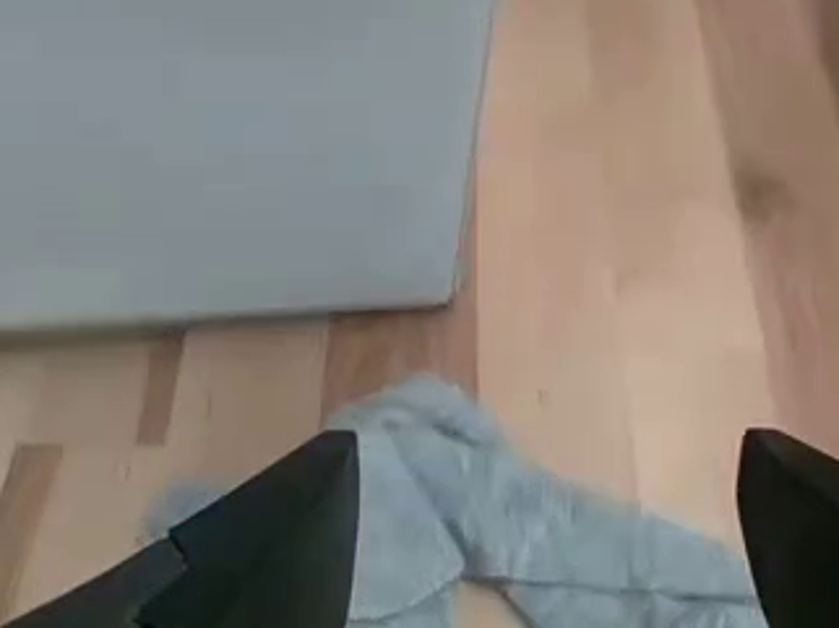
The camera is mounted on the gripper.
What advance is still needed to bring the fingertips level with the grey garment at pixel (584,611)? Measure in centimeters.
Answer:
8.2
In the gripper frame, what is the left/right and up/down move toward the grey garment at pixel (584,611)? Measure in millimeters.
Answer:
22 right, 91 down
